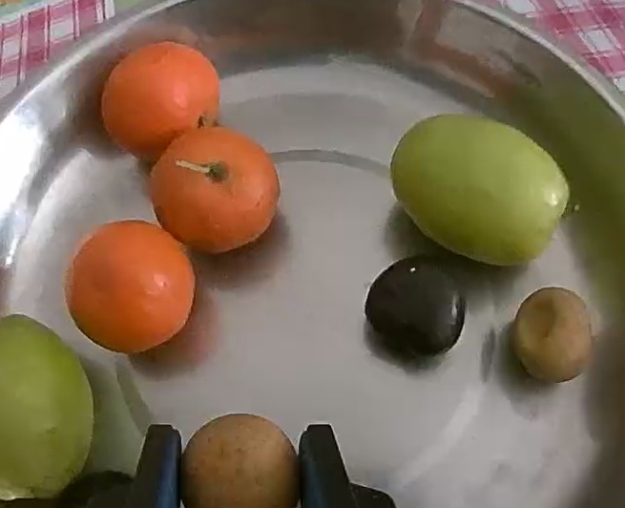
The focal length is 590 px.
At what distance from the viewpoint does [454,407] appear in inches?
6.15

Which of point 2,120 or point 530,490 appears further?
point 2,120

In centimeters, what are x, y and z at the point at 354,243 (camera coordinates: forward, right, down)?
(17.9, 1.3, -0.3)

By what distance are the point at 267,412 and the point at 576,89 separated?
136 mm

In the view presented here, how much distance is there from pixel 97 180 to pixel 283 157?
0.07 metres

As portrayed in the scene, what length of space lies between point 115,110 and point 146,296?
66mm

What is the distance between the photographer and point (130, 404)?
0.16m

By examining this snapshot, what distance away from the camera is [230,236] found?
0.16 m

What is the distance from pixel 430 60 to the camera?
19.4 centimetres

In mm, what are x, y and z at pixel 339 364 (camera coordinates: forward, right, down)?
(164, 8, 31)

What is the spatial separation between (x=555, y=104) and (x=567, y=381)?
0.09 metres

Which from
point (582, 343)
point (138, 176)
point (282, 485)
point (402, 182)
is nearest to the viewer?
point (282, 485)

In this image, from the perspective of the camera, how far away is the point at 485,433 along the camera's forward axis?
152 millimetres

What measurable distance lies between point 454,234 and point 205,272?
0.08 metres

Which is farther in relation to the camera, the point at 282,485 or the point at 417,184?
the point at 417,184

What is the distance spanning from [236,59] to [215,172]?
0.214 ft

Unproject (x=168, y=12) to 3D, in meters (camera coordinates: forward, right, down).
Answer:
(0.189, -0.048, -0.085)

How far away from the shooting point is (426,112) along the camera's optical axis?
19.5 cm

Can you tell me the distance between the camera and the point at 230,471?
0.10 meters

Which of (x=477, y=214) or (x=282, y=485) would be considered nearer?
(x=282, y=485)

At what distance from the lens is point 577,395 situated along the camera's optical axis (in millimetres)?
152

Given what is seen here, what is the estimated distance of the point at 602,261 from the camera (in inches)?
6.43

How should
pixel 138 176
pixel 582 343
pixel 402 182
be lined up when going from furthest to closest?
pixel 138 176
pixel 402 182
pixel 582 343
